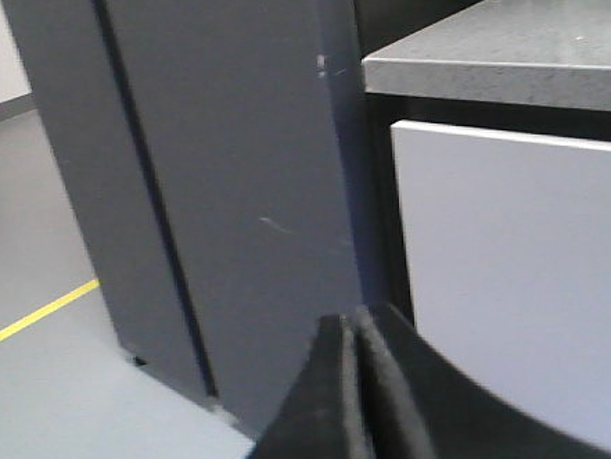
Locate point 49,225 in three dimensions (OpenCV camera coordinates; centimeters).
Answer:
(-97.0, -1.5, 257.9)

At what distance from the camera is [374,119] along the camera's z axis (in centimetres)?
81.4

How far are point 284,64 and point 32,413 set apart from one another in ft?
3.697

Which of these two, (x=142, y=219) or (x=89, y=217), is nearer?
(x=142, y=219)

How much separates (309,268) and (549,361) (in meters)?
0.361

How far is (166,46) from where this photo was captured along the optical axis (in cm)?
99.2

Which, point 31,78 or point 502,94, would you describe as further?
point 31,78

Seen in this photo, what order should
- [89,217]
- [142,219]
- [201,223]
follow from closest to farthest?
[201,223] → [142,219] → [89,217]

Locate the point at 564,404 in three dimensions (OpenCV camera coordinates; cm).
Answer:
(27.4, 18.5, 73.4)

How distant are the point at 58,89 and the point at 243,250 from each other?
0.524 metres

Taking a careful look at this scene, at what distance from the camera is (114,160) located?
125.5 cm

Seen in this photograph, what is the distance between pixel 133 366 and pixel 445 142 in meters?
1.191

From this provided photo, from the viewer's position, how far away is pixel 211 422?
1.428 meters

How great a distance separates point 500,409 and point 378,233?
2.670ft

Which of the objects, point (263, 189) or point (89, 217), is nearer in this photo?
point (263, 189)

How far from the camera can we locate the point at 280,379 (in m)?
1.171

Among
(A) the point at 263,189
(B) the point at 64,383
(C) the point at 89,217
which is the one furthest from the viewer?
(B) the point at 64,383

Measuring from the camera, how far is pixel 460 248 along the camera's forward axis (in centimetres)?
73.8

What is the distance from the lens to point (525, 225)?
0.668 meters

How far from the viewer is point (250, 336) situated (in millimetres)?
1183

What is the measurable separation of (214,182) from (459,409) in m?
0.993

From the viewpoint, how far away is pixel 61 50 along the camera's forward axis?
121.9cm

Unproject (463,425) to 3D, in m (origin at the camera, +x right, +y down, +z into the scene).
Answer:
(0.017, 0.021, 0.074)
